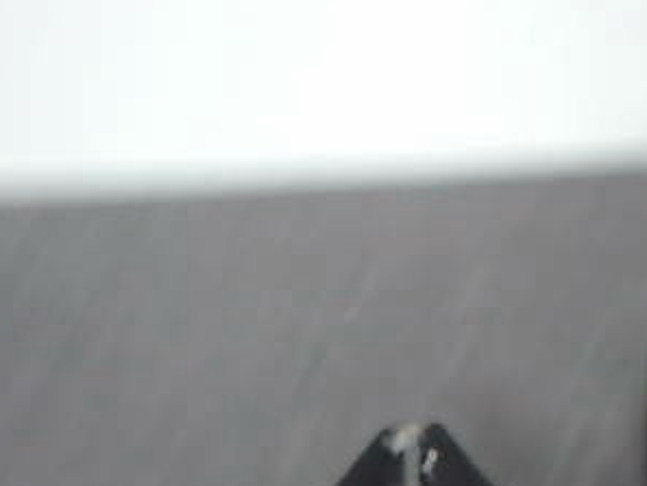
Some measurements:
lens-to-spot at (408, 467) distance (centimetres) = 11.9
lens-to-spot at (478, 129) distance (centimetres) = 73.5
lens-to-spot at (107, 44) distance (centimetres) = 70.7
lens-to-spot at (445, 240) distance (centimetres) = 62.3
